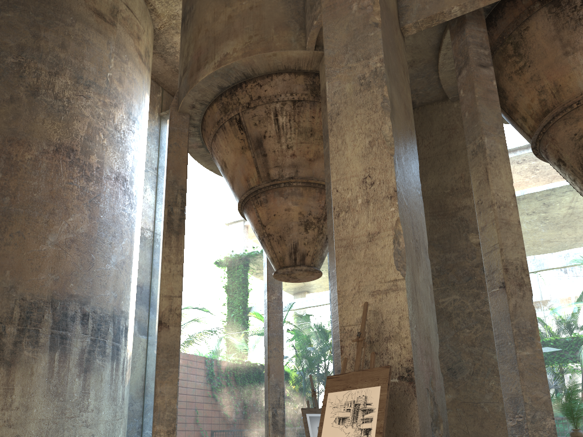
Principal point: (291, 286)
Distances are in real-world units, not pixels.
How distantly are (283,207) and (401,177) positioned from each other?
3.35 metres

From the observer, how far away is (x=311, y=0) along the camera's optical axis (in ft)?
22.7

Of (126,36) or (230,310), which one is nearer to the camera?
(126,36)

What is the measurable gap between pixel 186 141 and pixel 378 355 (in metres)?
5.61

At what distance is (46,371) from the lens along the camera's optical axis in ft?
27.5

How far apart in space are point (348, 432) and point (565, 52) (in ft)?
17.7

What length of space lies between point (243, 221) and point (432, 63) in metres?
39.5

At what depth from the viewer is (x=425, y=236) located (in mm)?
5256

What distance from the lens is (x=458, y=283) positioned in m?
7.50

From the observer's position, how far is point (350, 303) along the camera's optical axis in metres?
4.39

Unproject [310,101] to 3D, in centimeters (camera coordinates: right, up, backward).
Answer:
(28, 280, -760)

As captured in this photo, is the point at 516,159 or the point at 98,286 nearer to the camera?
the point at 98,286

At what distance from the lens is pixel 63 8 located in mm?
10214

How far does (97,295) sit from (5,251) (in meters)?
1.72

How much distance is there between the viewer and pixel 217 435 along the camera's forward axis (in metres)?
35.9

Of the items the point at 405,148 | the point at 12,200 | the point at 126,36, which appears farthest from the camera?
the point at 126,36

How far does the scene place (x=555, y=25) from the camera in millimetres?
5995

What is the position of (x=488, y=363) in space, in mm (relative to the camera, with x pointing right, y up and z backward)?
(2862, -1121, -7259)

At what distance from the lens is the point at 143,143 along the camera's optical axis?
1192 centimetres

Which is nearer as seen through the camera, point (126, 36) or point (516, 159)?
point (126, 36)

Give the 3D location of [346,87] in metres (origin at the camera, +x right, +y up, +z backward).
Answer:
(0.55, 1.98, -5.00)

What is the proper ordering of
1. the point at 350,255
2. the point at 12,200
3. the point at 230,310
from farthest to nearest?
the point at 230,310
the point at 12,200
the point at 350,255

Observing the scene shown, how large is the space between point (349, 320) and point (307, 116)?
438cm
